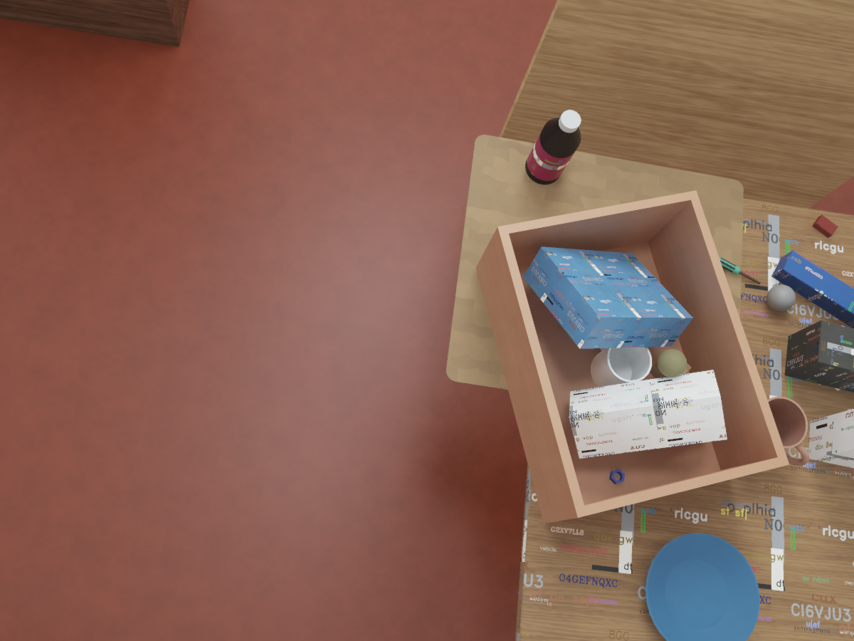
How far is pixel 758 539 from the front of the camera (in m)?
1.265

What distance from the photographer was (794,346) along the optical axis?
133.2 cm

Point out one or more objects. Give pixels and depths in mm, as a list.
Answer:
- plate [702, 590]: 1230 mm
- ball [672, 362]: 1164 mm

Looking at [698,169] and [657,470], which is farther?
[698,169]

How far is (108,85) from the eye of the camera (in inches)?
89.66

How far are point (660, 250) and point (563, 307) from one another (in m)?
0.264

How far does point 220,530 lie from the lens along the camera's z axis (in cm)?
200.4

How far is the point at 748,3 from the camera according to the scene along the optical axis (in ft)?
4.648

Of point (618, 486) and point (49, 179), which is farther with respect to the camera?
point (49, 179)

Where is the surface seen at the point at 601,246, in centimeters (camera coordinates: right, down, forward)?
(27.5, -11.6, 133.5)

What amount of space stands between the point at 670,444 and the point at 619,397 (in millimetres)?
92

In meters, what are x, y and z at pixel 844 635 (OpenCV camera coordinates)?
(0.611, 0.461, 1.241)

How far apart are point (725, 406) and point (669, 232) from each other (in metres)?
0.274

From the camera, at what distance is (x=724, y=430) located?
1137 millimetres

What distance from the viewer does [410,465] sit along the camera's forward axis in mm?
2100

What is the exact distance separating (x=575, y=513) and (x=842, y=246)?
2.344ft

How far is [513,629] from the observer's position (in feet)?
6.642

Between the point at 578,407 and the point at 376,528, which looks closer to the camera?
the point at 578,407
